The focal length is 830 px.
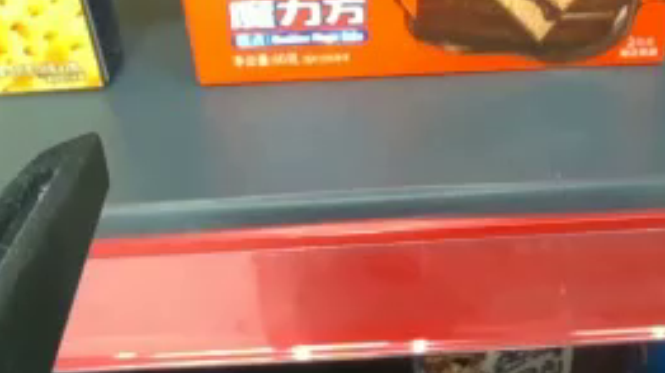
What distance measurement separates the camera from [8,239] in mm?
104

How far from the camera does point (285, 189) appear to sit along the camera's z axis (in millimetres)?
244

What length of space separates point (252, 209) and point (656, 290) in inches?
4.63

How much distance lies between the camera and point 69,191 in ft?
0.375

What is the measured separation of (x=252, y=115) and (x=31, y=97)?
0.257ft

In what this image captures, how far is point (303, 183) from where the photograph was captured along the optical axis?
0.247m

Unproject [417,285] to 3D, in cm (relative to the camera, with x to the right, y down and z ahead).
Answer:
(2.4, 2.8, 23.4)

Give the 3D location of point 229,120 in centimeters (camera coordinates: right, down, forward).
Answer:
(-3.4, -2.1, 27.6)

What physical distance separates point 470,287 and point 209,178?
0.083 m

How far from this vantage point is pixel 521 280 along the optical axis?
235 millimetres

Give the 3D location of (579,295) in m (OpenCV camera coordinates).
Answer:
(0.071, 0.032, 0.236)

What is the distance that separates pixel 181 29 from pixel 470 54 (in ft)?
0.373

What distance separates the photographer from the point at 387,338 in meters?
0.242

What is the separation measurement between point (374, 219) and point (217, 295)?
0.050 metres

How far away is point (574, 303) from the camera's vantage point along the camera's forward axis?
0.780 feet

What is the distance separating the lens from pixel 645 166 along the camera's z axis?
0.247 meters

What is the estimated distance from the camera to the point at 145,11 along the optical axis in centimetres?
34.2

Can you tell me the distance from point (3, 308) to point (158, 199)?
14.9cm
